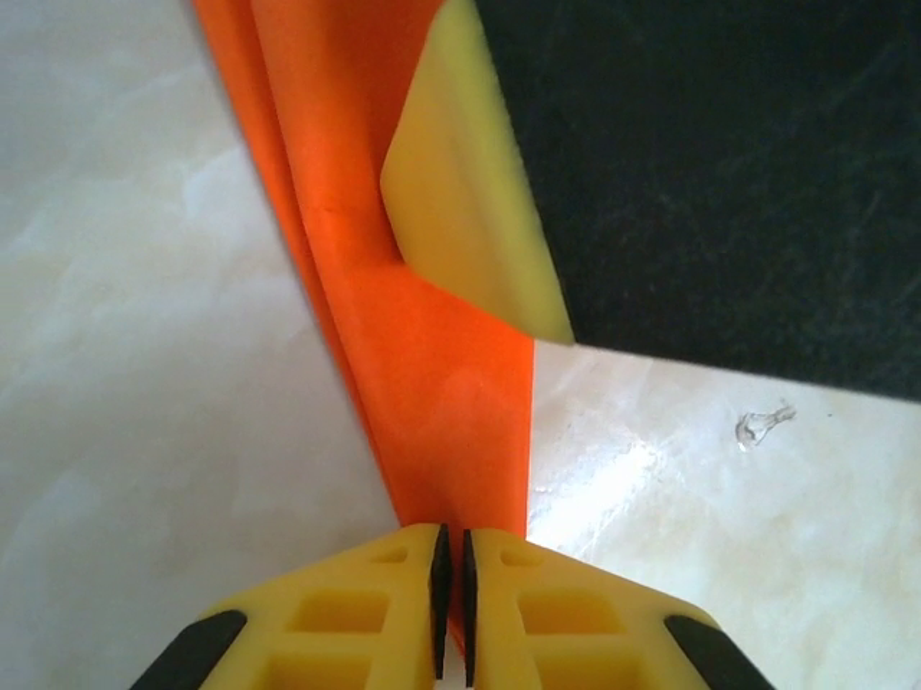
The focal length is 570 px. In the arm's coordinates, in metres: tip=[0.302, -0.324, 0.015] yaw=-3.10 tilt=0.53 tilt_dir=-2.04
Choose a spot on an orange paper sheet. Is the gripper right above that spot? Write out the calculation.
Orange paper sheet: at (314, 71)
Going straight down, the gripper lands at: (455, 555)
Gap right in the picture ≈ -0.024 m
Gap up in the picture ≈ 0.076 m
Picture right, in the arm's axes = (cos(yaw), sin(yaw)) = (cos(-3.10), sin(-3.10)) = (-0.999, -0.042)
Picture up, in the arm's axes = (-sin(yaw), cos(yaw)) = (0.042, -0.999)
Move = gap right × picture right + gap up × picture up = -0.024 × (-0.999, -0.042) + 0.076 × (0.042, -0.999) = (0.027, -0.075) m
Target = tip + move = (0.302, -0.324) + (0.027, -0.075) = (0.329, -0.399) m
Length of the move = √(0.027² + (-0.075)²) = 0.080 m
Lined up (within 0.02 m)? 0.080 ≥ 0.02, so no
